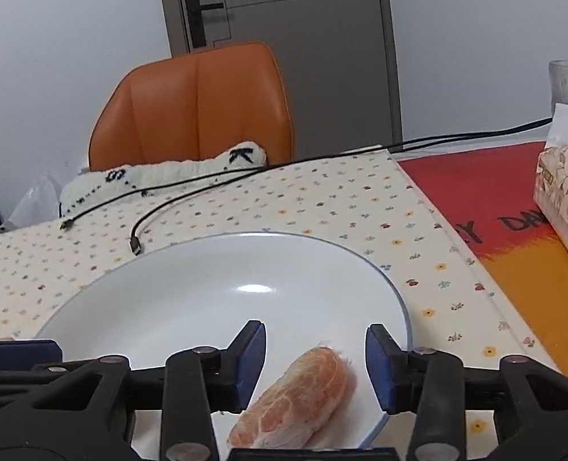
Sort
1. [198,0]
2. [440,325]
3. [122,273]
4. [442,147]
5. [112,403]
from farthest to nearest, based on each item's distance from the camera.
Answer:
1. [198,0]
2. [442,147]
3. [122,273]
4. [440,325]
5. [112,403]

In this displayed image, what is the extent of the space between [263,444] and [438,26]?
135.0cm

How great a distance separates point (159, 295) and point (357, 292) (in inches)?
5.11

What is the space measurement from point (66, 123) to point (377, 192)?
5.212 feet

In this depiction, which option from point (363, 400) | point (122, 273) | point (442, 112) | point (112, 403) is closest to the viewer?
point (112, 403)

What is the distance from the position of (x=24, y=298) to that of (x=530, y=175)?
513mm

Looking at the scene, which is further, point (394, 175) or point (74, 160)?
point (74, 160)

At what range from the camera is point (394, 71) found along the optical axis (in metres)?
1.626

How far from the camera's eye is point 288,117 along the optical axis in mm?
718

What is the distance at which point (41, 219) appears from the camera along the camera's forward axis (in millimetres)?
1445

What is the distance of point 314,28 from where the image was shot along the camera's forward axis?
1.525 meters

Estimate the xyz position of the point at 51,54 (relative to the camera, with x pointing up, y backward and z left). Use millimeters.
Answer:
(710, -1434, 959)

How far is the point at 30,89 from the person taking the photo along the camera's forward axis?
4.853 ft

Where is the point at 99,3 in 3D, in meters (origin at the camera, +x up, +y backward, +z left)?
(0.884, -1.379, 0.741)

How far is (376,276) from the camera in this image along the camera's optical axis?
0.711 ft

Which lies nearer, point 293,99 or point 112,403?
point 112,403

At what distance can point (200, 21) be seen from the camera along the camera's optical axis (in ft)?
4.807

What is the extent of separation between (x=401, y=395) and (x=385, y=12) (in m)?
1.737

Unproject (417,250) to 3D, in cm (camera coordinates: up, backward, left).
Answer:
(-1.4, -29.7, -9.7)

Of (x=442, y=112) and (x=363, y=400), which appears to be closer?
(x=363, y=400)

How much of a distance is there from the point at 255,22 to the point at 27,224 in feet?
3.850

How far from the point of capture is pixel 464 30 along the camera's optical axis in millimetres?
1027

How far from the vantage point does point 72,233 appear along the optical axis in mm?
448
